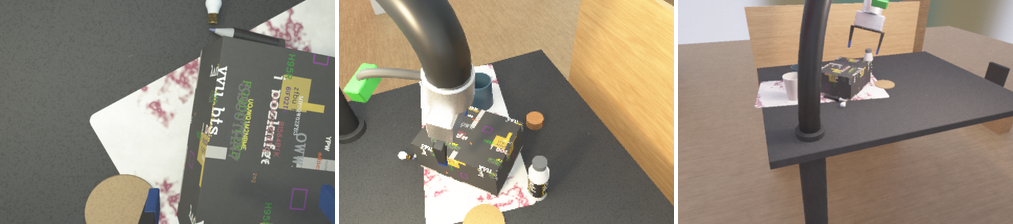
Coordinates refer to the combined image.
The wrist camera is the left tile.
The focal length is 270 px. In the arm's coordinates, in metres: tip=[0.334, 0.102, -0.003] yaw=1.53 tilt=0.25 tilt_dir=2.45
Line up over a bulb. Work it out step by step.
Bulb: at (213, 8)
Going straight down, the gripper lands at: (212, 167)
Gap right in the picture ~ 0.024 m
Gap up in the picture ~ 0.169 m
Picture right, in the arm's axes = (cos(yaw), sin(yaw)) = (cos(1.53), sin(1.53)) = (0.041, 0.999)
Picture up, in the arm's axes = (-sin(yaw), cos(yaw)) = (-0.999, 0.041)
Move = gap right * picture right + gap up * picture up = 0.024 * (0.041, 0.999) + 0.169 * (-0.999, 0.041) = (-0.168, 0.031) m
Target = tip + move = (0.334, 0.102) + (-0.168, 0.031) = (0.166, 0.133) m
Distance to move = sqrt((-0.168)**2 + 0.031**2) = 0.171 m
Lined up before moving (within 0.02 m)? 0.171 >= 0.02, so no
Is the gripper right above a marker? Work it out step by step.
Marker: at (249, 36)
Going straight down, the gripper lands at: (212, 167)
Gap right in the picture ~ 0.069 m
Gap up in the picture ~ 0.137 m
Picture right, in the arm's axes = (cos(yaw), sin(yaw)) = (cos(1.53), sin(1.53)) = (0.041, 0.999)
Picture up, in the arm's axes = (-sin(yaw), cos(yaw)) = (-0.999, 0.041)
Move = gap right * picture right + gap up * picture up = 0.069 * (0.041, 0.999) + 0.137 * (-0.999, 0.041) = (-0.134, 0.075) m
Target = tip + move = (0.334, 0.102) + (-0.134, 0.075) = (0.200, 0.177) m
Distance to move = sqrt((-0.134)**2 + 0.075**2) = 0.154 m
Lined up (within 0.02 m)? 0.154 >= 0.02, so no
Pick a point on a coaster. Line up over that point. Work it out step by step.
Coaster: at (117, 200)
Going straight down, the gripper lands at: (212, 167)
Gap right in the picture ~ -0.096 m
Gap up in the picture ~ -0.061 m
Picture right, in the arm's axes = (cos(yaw), sin(yaw)) = (cos(1.53), sin(1.53)) = (0.041, 0.999)
Picture up, in the arm's axes = (-sin(yaw), cos(yaw)) = (-0.999, 0.041)
Move = gap right * picture right + gap up * picture up = -0.096 * (0.041, 0.999) + (-0.061) * (-0.999, 0.041) = (0.057, -0.098) m
Target = tip + move = (0.334, 0.102) + (0.057, -0.098) = (0.391, 0.004) m
Distance to move = sqrt(0.057**2 + (-0.098)**2) = 0.113 m
Lined up before moving (within 0.02 m)? 0.113 >= 0.02, so no
